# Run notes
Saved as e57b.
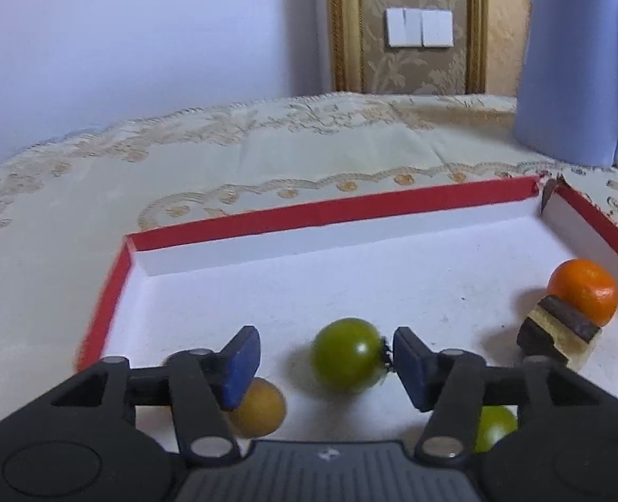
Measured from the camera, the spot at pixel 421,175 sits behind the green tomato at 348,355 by 7.8in.
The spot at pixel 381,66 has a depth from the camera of 31.5in.
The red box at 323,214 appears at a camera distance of 9.9in.
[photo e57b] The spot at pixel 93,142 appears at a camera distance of 20.4in.
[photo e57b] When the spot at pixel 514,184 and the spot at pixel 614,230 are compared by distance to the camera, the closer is the spot at pixel 614,230.
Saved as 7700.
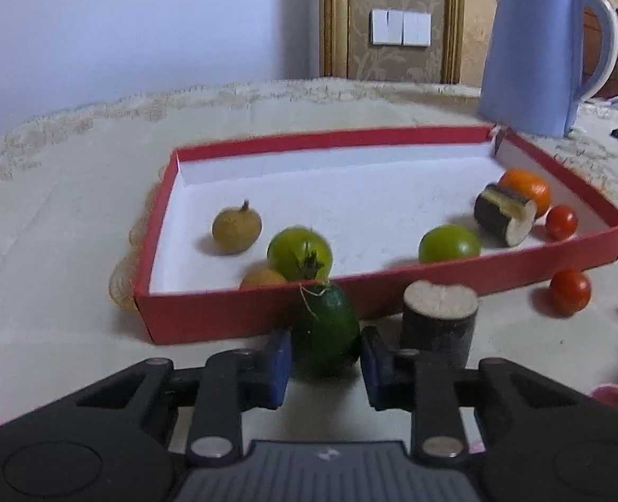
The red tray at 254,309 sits 6.8in from the camera.
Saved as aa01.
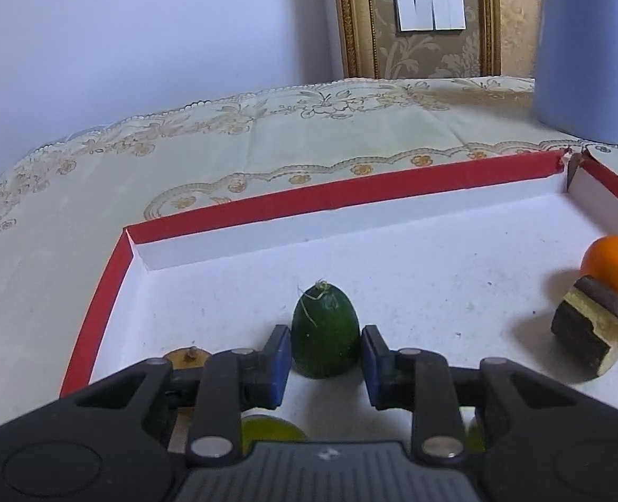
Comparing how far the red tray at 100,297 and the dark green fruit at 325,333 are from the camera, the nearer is the dark green fruit.
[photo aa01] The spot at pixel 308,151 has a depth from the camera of 14.1in.
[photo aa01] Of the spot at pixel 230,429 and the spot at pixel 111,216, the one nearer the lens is the spot at pixel 230,429.
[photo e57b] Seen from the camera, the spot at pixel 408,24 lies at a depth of 29.5in.
